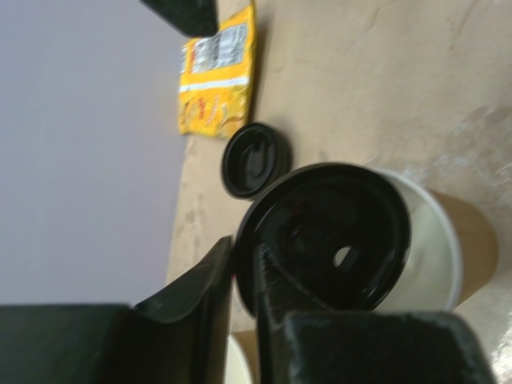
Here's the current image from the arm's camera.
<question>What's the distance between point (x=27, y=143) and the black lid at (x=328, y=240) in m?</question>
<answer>0.523</answer>
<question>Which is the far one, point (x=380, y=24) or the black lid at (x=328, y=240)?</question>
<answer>point (x=380, y=24)</answer>
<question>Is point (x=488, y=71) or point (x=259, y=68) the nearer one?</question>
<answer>point (x=488, y=71)</answer>
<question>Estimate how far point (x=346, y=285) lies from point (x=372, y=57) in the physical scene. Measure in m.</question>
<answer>0.201</answer>
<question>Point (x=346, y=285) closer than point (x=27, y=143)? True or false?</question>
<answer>true</answer>
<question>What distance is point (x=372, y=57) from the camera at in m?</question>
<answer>0.267</answer>
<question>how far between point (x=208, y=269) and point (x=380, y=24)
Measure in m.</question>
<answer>0.261</answer>
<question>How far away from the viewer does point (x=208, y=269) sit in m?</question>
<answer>0.103</answer>
